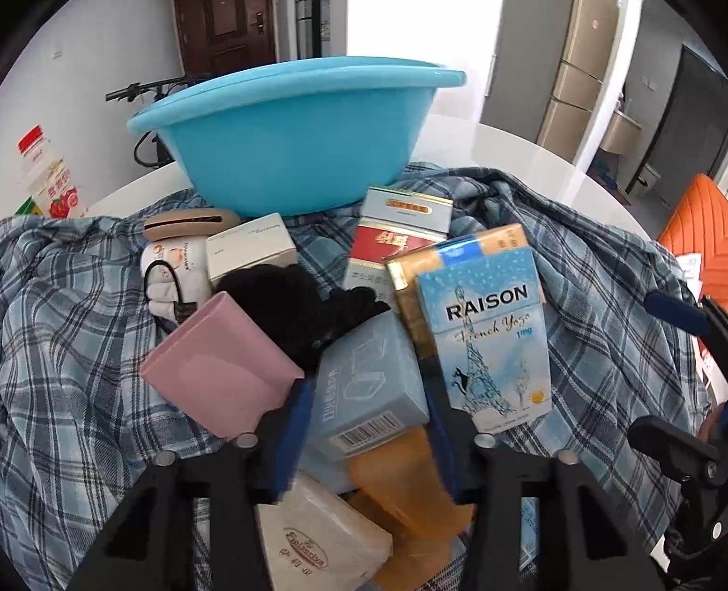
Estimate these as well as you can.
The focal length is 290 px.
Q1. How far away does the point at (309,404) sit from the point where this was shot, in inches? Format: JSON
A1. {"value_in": 4.1}

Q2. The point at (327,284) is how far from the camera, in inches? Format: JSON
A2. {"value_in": 7.9}

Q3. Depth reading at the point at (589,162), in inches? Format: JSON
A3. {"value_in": 60.2}

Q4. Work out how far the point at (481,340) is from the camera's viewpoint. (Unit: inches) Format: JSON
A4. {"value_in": 4.5}

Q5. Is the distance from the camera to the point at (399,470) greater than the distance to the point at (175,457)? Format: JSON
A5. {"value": true}

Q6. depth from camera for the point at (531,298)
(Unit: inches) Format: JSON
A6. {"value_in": 4.5}

